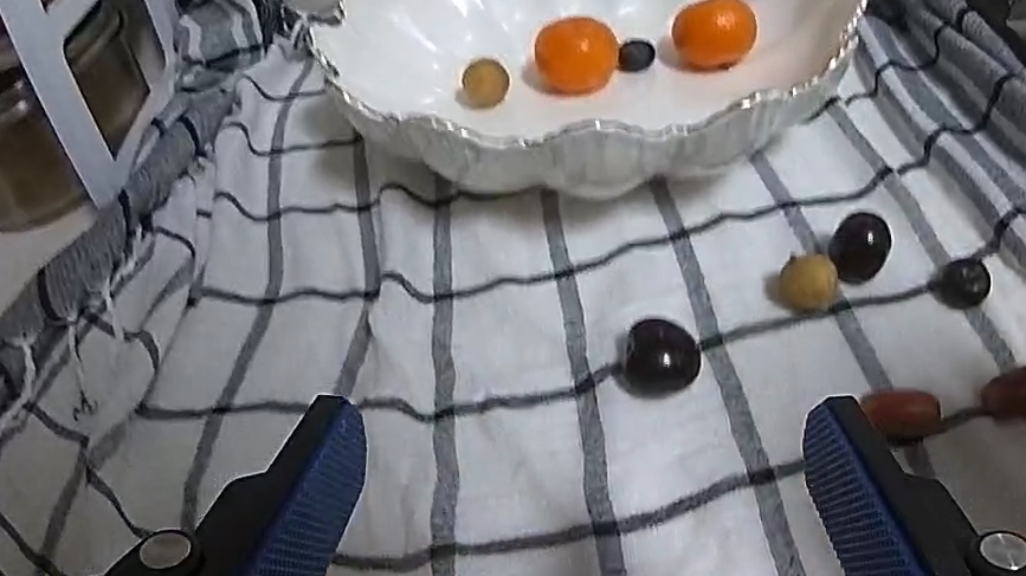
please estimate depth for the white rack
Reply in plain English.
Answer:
About 358 millimeters.
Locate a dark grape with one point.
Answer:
<962, 284>
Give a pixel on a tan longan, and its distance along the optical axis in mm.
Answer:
<808, 282>, 266 millimeters
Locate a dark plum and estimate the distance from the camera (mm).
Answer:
<660, 355>, 243 millimeters
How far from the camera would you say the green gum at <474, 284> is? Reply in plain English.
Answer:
I can't see the green gum here.
